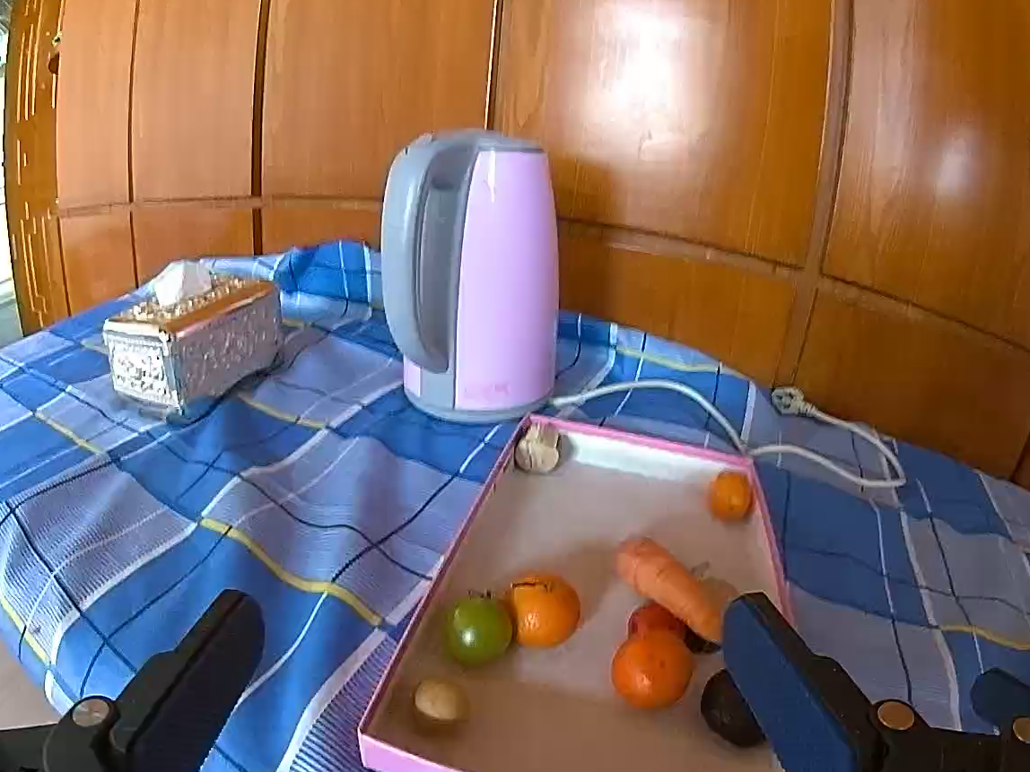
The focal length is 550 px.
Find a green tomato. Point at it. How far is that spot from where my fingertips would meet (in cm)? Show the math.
Where the fingertips would meet: pixel (490, 575), depth ≈ 13.1 cm
Green tomato: pixel (476, 628), depth ≈ 24.6 cm
Ahead = object depth - fingertip depth = 24.6 - 13.1 = 11.5 cm
Right of the fingertips ≈ -0.7 cm
Down from the fingertips ≈ 5.7 cm
Total distance = sqrt(ahead^2 + right^2 + down^2) = sqrt(11.5^2 + (-0.7)^2 + 5.7^2) = 12.9 cm
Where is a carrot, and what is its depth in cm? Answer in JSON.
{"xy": [667, 584], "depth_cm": 26.1}
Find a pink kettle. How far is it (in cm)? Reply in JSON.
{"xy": [475, 274], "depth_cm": 41.8}
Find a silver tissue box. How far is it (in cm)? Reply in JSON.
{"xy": [194, 346], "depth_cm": 44.2}
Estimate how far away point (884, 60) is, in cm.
37.0
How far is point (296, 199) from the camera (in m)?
0.717
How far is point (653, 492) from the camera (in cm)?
40.1
